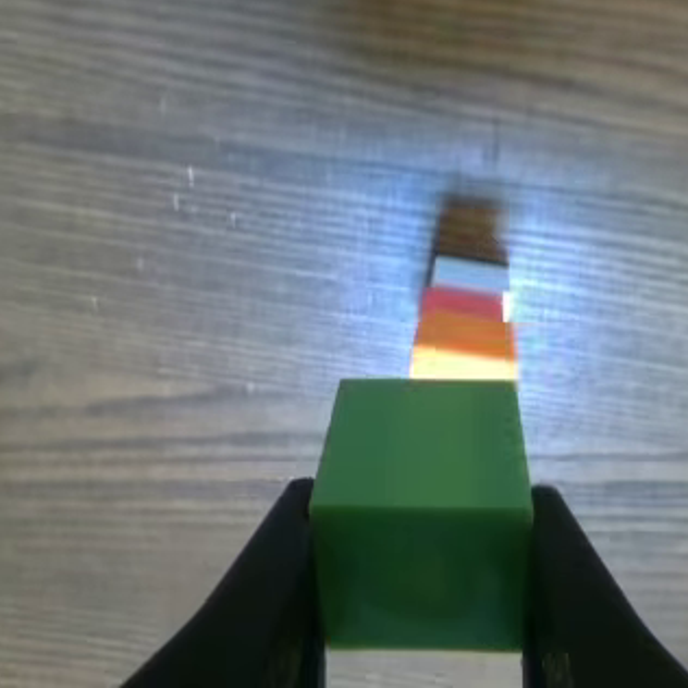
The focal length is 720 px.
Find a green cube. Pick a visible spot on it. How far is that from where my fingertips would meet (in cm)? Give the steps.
Where the fingertips would meet: at (434, 522), depth: about 9.9 cm
Green cube: at (423, 493), depth: about 8.3 cm
Forward = object depth - fingertip depth = 8.3 - 9.9 = -1.6 cm
Right of the fingertips: about -0.1 cm
Down from the fingertips: about -0.8 cm
Straight-line distance = sqrt(forward^2 + right^2 + down^2) = sqrt((-1.6)^2 + (-0.1)^2 + (-0.8)^2) = 1.8 cm
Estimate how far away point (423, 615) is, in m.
0.087
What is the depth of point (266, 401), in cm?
26.9
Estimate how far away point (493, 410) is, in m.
0.099
